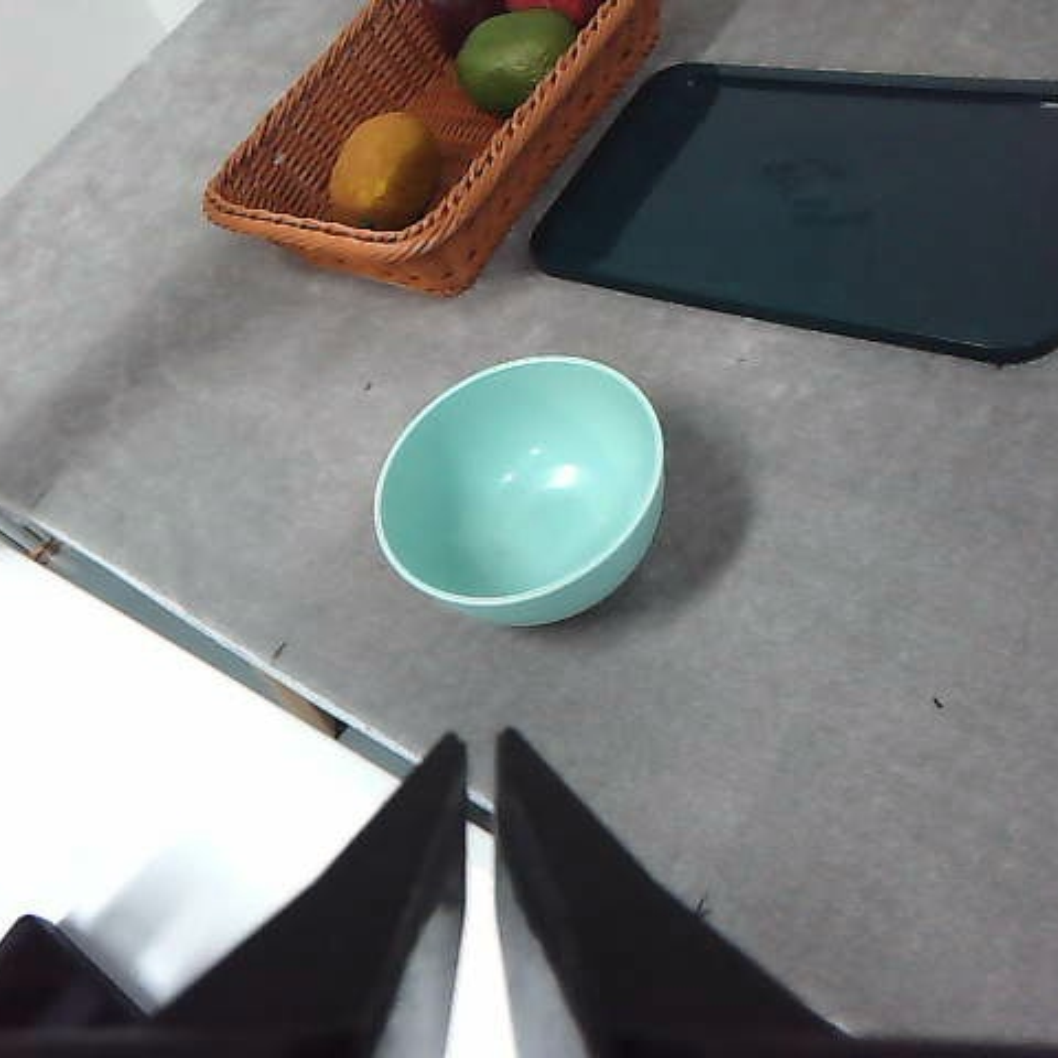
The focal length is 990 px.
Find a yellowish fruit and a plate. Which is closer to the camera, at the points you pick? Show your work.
Yellowish fruit: at (386, 166), depth: about 54.7 cm
Plate: at (856, 199), depth: about 47.4 cm
Depths: 47.4 < 54.7
Answer: plate
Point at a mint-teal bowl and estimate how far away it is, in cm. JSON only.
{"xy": [523, 492], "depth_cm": 45.6}
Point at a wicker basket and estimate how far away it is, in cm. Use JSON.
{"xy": [307, 186], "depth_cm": 62.6}
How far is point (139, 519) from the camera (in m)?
0.543
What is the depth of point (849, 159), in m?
0.490
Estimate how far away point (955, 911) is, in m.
0.303
